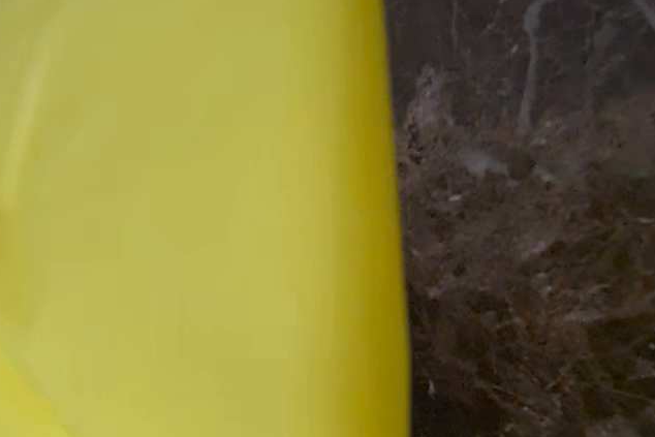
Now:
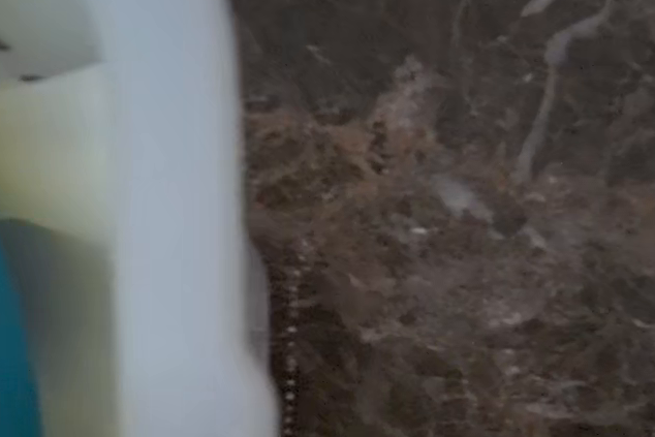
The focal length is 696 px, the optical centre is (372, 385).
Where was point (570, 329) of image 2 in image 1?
[587, 241]
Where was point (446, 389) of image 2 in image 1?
[498, 320]
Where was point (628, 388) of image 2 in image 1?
[646, 279]
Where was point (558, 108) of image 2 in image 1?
[542, 65]
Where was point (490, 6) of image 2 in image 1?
[475, 5]
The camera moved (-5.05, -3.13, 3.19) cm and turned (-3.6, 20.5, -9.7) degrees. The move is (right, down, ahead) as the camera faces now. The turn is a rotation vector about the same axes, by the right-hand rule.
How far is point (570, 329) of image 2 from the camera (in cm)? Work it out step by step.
In image 1: (587, 241)
Lens distortion: small, but non-square pixels can throw off triangulation
Depth by eye ≈ 16.2 cm
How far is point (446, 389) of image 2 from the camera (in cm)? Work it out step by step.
In image 1: (498, 320)
Lens distortion: small
With the camera's turn undone = (498, 320) rotated by (3.6, -20.5, 9.7) degrees = (260, 277)
Parallax in x = 260 - 446 = -186 px
Pixels from centre = 260 - 372 = -112 px
Depth = (focal length × move right - pixels from centre × move ahead) / parallax = (696 × (-5.05) - (-112) × 3.19) / (-186) = (-3514.8 - (-357.28)) / (-186) = -3157.52 / (-186) = 17.0 cm
